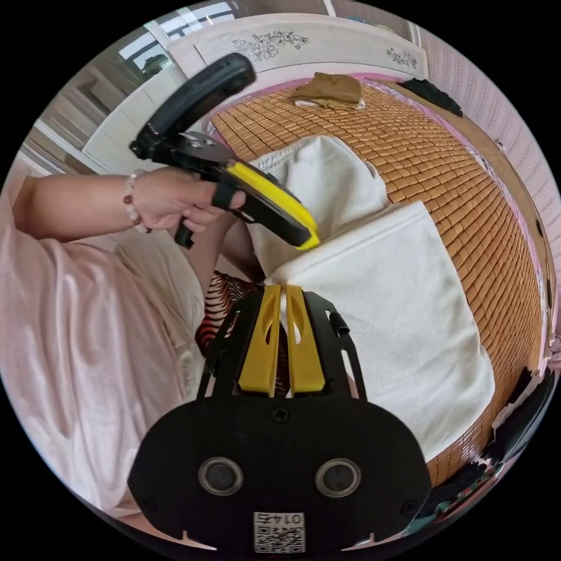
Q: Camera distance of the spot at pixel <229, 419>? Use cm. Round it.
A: 4 cm
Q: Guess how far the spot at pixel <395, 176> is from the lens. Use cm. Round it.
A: 25 cm
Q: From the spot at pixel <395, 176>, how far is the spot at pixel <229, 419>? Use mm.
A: 436 mm
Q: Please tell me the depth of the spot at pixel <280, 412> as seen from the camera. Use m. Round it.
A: 0.05 m
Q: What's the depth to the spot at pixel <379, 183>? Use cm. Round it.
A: 20 cm
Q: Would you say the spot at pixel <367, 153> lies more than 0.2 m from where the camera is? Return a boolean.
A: True
